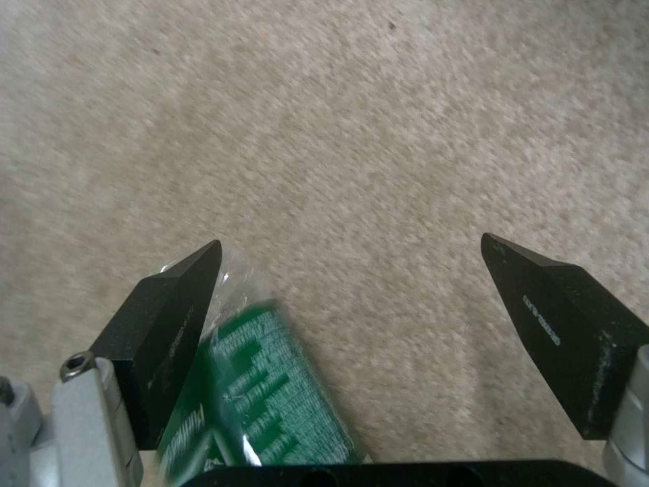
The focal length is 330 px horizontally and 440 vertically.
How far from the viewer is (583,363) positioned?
0.266ft

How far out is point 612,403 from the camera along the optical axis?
77mm

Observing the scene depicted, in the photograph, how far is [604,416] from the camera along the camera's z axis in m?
0.08

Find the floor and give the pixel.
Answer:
(378, 136)
